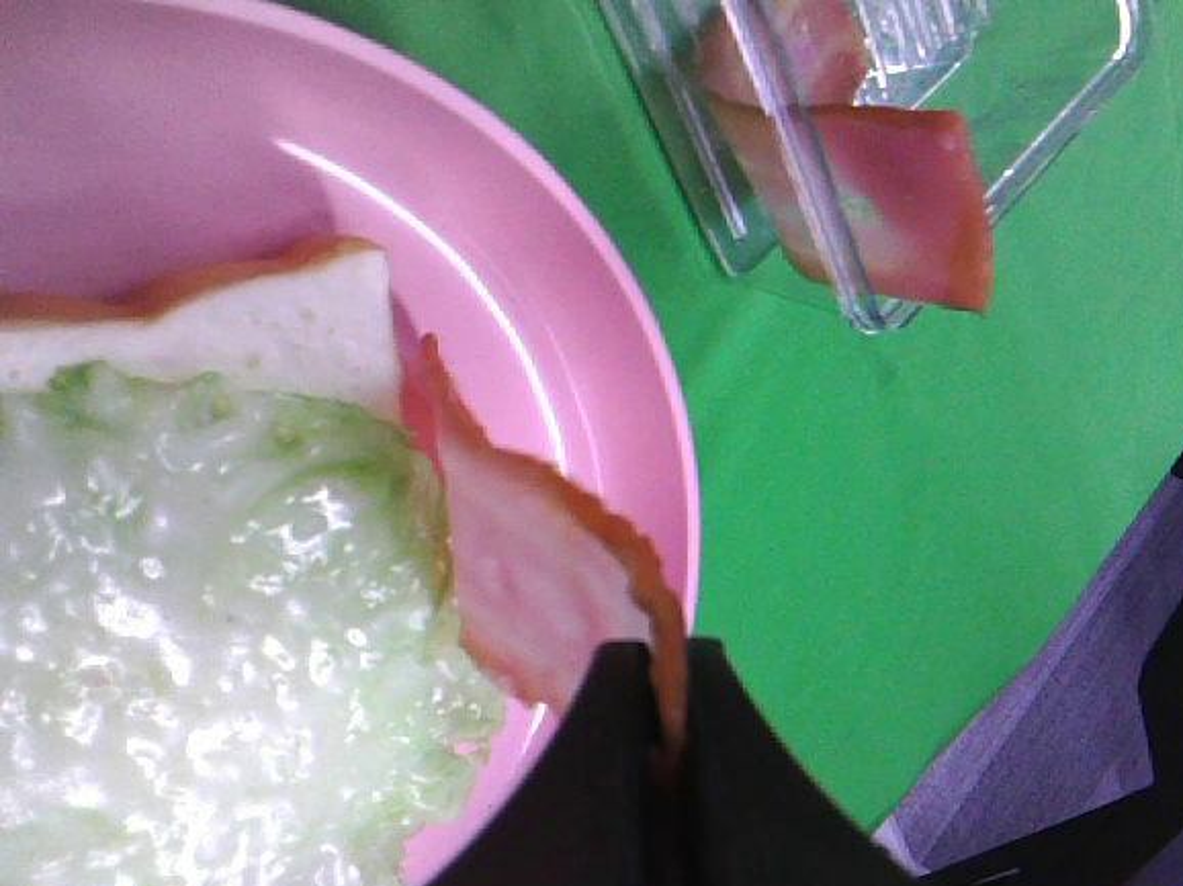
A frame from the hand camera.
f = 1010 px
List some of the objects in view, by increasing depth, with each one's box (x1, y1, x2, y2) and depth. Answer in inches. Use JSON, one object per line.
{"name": "pink plate", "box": [0, 0, 700, 876], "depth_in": 6.0}
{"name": "bread slice", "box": [0, 235, 401, 422], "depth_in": 6.3}
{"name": "clear plastic container", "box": [602, 0, 1150, 331], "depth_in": 10.8}

